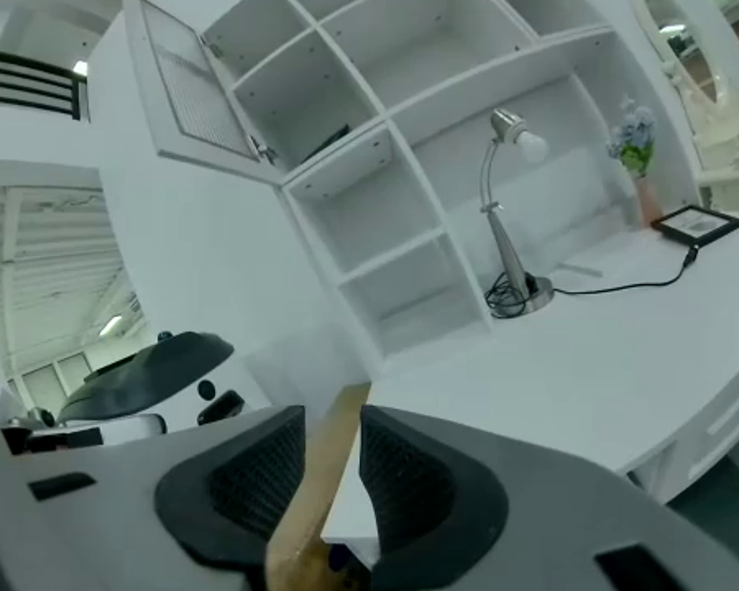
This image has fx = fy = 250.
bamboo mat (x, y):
not in view
